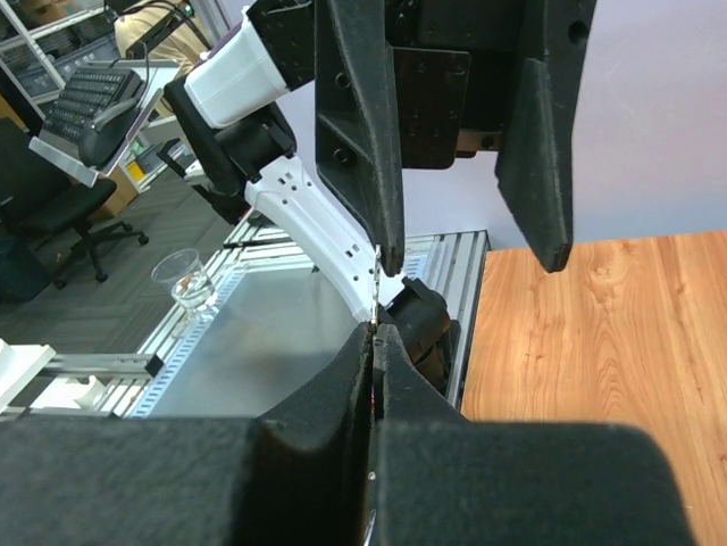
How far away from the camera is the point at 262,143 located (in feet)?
1.68

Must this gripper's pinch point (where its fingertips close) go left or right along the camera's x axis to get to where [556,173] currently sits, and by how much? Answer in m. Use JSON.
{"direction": "right", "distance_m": 0.056}

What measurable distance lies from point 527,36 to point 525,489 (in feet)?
0.58

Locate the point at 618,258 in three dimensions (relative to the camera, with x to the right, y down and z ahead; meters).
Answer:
(0.358, -0.020, 0.660)

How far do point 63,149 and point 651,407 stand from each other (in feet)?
2.77

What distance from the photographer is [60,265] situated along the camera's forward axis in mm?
3388

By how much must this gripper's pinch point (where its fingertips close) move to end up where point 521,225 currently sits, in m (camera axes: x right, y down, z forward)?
(0.053, -0.036, 0.025)

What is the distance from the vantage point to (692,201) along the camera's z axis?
0.66m

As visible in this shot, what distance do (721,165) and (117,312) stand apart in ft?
9.08

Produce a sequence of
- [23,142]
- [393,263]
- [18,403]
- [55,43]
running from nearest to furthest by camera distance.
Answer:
[393,263], [18,403], [23,142], [55,43]

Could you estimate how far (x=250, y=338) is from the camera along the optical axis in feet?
2.66

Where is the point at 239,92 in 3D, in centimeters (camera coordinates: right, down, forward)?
(-10.2, -14.9, 41.2)

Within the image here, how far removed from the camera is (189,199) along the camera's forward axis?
144.45 inches

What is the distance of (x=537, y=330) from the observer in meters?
0.61

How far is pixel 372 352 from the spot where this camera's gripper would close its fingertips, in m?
0.03

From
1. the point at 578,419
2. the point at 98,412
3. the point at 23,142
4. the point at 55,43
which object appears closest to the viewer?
the point at 578,419

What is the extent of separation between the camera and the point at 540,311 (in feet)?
2.10

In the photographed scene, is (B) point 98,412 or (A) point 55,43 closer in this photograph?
(B) point 98,412

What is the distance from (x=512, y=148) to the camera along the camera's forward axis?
182 millimetres

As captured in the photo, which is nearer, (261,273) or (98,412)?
(98,412)

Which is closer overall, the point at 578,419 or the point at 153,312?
the point at 578,419

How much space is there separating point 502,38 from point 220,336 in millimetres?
749

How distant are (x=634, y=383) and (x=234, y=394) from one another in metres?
0.53

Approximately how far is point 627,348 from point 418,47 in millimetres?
497

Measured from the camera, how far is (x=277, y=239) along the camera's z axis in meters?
1.04

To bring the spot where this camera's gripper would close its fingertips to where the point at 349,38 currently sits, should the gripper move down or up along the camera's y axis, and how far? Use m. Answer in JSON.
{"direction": "up", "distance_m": 0.091}

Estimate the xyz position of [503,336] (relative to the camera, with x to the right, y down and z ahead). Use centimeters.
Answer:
(18.4, 8.2, 62.9)
